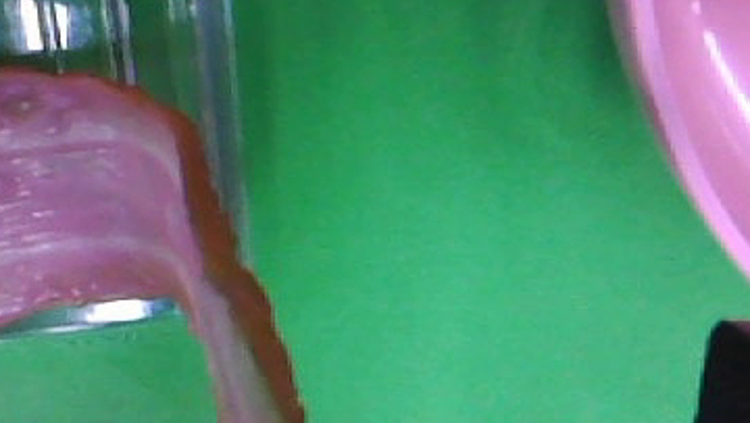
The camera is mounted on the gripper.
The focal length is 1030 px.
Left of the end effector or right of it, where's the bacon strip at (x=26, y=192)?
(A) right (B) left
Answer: B
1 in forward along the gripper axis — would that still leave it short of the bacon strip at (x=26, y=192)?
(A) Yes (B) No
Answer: A
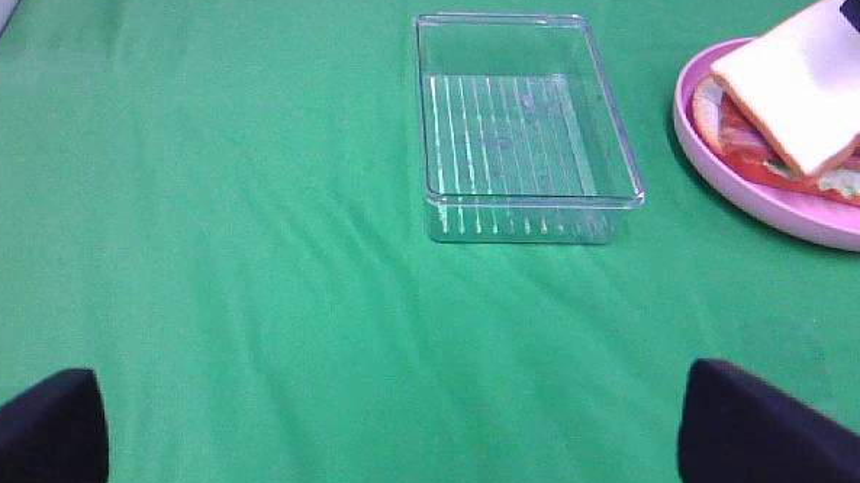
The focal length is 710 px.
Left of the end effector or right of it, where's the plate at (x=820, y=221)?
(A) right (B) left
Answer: A
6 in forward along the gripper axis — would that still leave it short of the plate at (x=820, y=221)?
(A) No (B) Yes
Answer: B
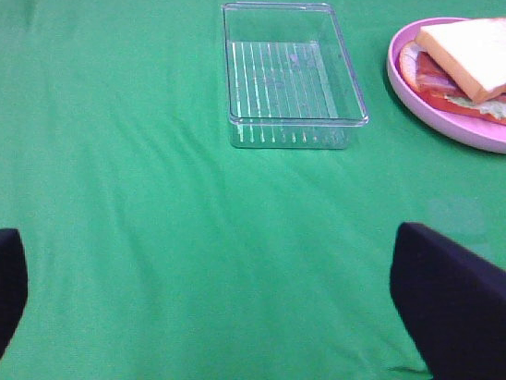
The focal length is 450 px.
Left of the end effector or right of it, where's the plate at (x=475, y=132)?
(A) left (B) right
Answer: B
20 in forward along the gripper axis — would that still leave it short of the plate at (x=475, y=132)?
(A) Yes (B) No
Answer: B
